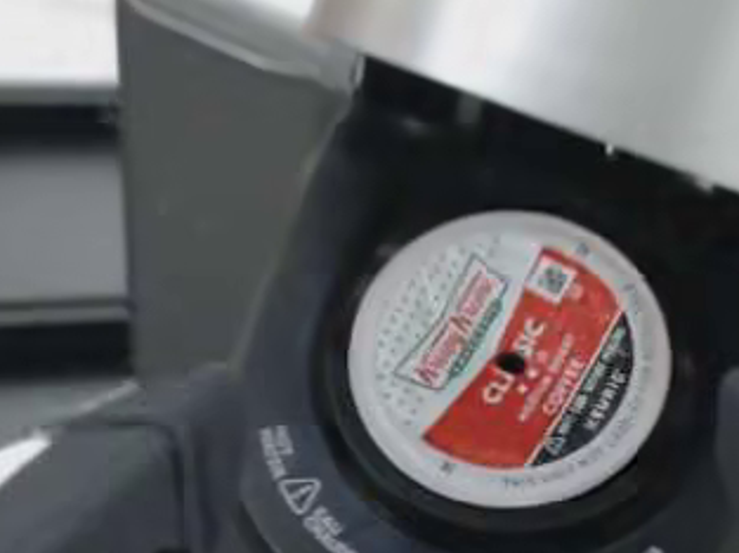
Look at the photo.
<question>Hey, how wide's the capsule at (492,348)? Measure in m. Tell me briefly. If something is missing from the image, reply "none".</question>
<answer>The estimated width of the capsule at (492,348) is 0.051m.</answer>
